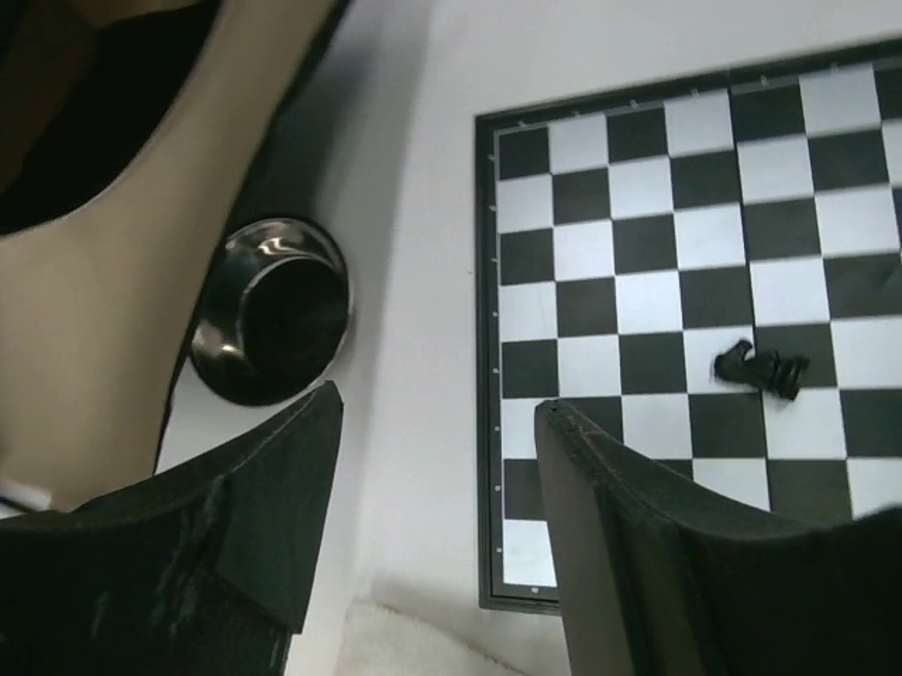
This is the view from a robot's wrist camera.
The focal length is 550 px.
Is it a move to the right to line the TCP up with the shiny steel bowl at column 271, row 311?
no
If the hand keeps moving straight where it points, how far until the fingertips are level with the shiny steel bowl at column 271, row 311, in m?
0.207 metres
